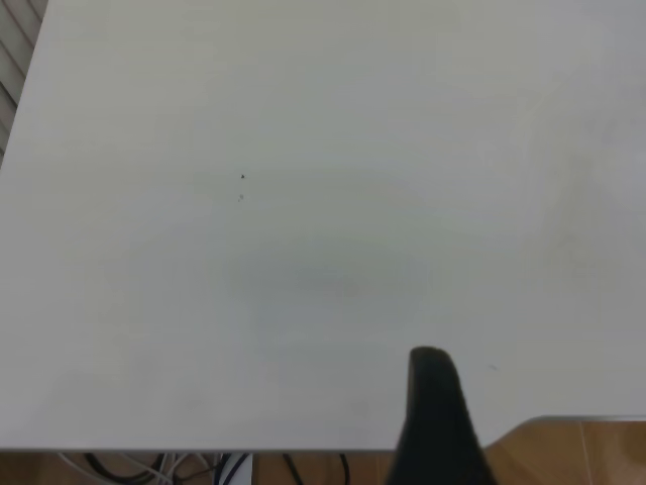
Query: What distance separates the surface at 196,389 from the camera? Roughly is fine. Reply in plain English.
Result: In this image, the depth of the surface at 196,389 is roughly 47 cm.
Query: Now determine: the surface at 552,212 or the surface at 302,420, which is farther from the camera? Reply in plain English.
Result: Between the surface at 552,212 and the surface at 302,420, the one lying at greater depth is the surface at 552,212.
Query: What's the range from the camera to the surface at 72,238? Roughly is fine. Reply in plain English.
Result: Along the camera's viewing axis, the surface at 72,238 is 52 cm out.
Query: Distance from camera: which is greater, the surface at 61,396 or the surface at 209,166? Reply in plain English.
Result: Between the surface at 61,396 and the surface at 209,166, the object deeper in the scene is the surface at 209,166.
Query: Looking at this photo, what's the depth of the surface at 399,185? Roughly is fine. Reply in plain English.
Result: From the lens, the surface at 399,185 is about 54 cm away.
